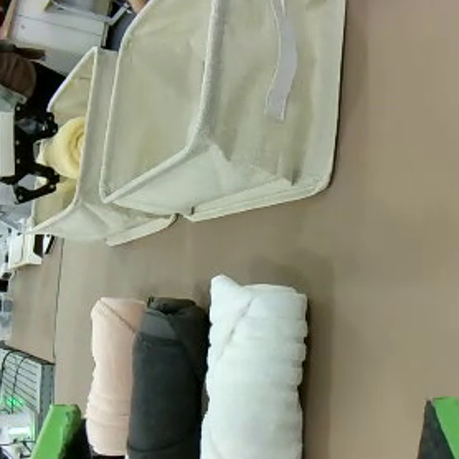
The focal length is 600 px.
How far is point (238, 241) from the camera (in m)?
0.632
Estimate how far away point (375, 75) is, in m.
0.478
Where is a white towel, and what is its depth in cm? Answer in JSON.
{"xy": [251, 428], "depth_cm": 45.8}
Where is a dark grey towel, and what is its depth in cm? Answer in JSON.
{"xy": [170, 349], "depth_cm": 61.3}
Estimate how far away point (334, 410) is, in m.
0.471
